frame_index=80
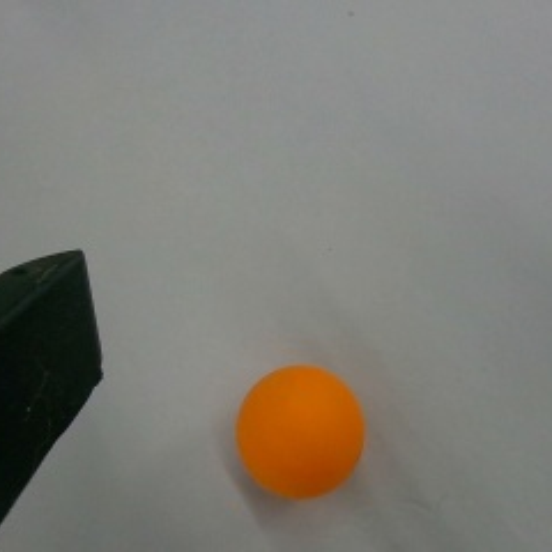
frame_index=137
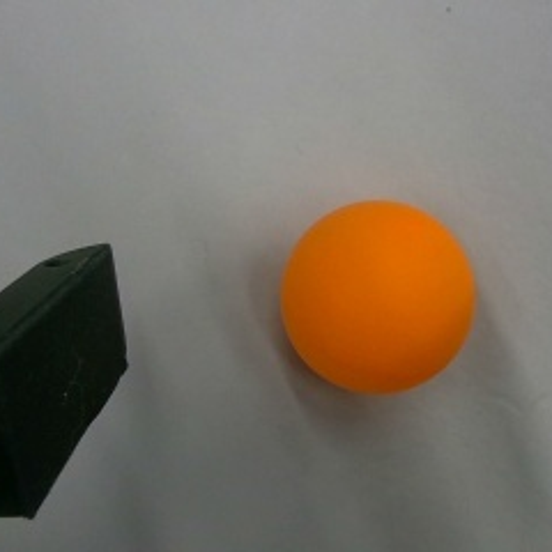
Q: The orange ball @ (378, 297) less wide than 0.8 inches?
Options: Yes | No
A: No
